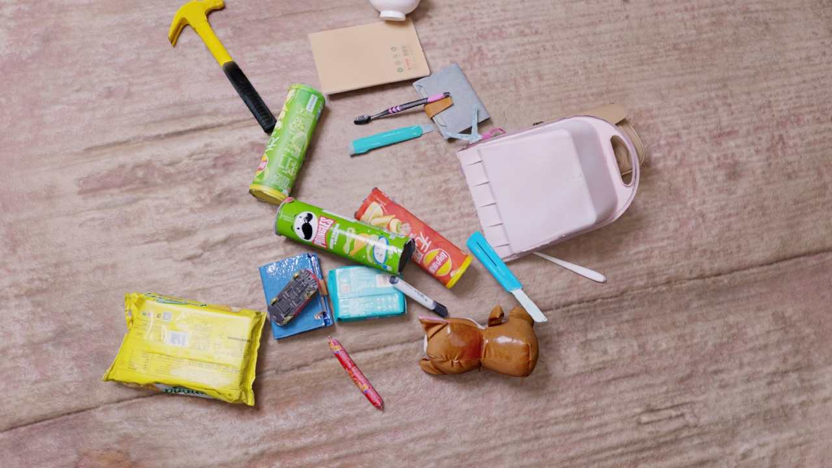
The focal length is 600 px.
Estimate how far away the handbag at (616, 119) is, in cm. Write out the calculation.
Endpoints: (589, 109), (630, 173)
Actual size ≈ 14.1 cm
Size in pixels = √((630 − 589)² + (173 − 109)²) = 76 px
Distance = focal length × actual size / size in pixels = 600 × 14.1 / 76 = 111.3 cm
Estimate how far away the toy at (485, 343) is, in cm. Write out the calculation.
Endpoints: (423, 342), (538, 343)
Actual size ≈ 19.2 cm
Size in pixels = √((538 − 423)² + (343 − 342)²) = 115 px
Distance = focal length × actual size / size in pixels = 600 × 19.2 / 115 = 100.2 cm
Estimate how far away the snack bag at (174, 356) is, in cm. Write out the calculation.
Endpoints: (102, 378), (254, 403)
Actual size ≈ 25.4 cm
Size in pixels = √((254 − 102)² + (403 − 378)²) = 154 px
Distance = focal length × actual size / size in pixels = 600 × 25.4 / 154 = 99.0 cm
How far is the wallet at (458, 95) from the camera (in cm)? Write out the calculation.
Endpoints: (432, 73), (467, 132)
Actual size ≈ 13.1 cm
Size in pixels = √((467 − 432)² + (132 − 73)²) = 69 px
Distance = focal length × actual size / size in pixels = 600 × 13.1 / 69 = 113.9 cm
